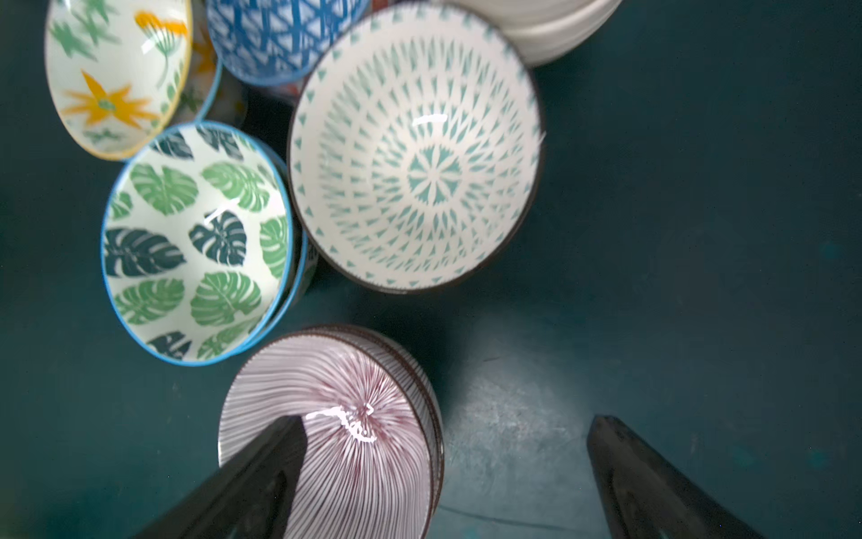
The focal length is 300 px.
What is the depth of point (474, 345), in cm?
20.0
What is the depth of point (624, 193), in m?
0.185
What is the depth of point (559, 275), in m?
0.191
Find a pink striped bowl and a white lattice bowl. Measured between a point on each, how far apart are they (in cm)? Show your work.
Pink striped bowl: pixel (336, 375), depth ≈ 16.7 cm
White lattice bowl: pixel (414, 148), depth ≈ 18.5 cm
Gap in the image plane ≈ 13.0 cm
Depth gap = 18.5 - 16.7 = 1.8 cm
Straight-line distance = √(gap in the image plane² + depth gap²) = √(13.0² + 1.8²) = 13.1 cm
